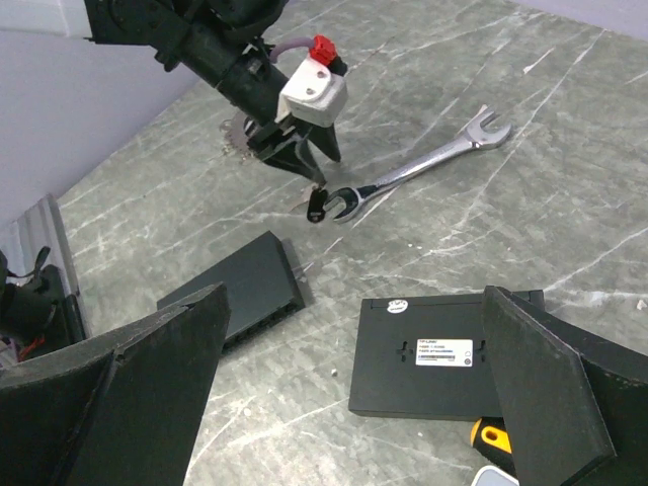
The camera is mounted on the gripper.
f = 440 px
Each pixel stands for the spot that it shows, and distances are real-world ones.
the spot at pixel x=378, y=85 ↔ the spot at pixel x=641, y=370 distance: 58 cm.
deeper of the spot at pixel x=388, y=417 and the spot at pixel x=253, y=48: The spot at pixel x=253, y=48.
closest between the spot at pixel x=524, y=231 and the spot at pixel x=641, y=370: The spot at pixel x=641, y=370.
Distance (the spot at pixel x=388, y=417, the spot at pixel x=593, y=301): 20 cm.
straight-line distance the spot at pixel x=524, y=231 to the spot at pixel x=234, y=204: 37 cm.
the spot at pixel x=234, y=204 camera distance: 60 cm.
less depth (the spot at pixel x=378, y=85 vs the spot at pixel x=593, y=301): The spot at pixel x=593, y=301.
